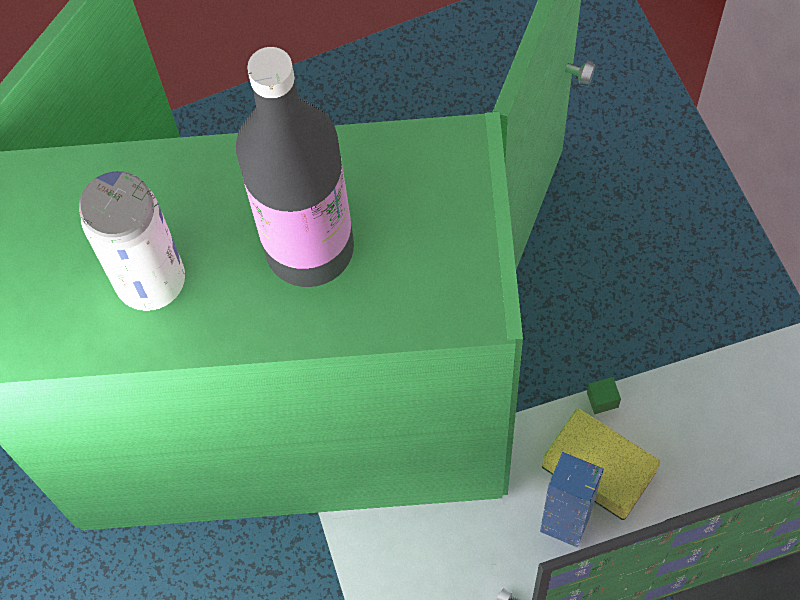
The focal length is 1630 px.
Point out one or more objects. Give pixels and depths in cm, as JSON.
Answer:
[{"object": "jar", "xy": [132, 240], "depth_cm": 123.8}, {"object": "bottle", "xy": [294, 177], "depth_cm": 118.4}]

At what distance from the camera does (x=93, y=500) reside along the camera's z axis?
169.3 cm

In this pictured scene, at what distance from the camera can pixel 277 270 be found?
1.354 metres

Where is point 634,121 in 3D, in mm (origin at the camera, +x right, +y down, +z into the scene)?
(282, -215, 1966)

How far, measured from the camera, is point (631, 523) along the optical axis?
178.4cm

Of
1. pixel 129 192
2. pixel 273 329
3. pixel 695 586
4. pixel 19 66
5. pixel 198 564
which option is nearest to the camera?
pixel 129 192

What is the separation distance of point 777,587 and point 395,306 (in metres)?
0.637

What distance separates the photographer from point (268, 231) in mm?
1278

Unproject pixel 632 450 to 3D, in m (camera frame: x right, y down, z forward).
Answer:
(0.253, 0.163, 1.775)

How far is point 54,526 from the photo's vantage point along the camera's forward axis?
180.7cm

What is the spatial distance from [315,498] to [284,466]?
131mm

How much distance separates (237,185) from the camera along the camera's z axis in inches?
55.22

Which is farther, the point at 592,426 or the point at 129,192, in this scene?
the point at 592,426

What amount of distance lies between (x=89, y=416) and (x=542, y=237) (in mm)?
671

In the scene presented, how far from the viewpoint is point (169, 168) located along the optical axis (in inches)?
55.55

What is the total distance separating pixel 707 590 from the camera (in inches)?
68.66

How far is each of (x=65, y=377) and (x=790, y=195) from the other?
1380 mm

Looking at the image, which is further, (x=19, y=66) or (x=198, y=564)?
(x=198, y=564)
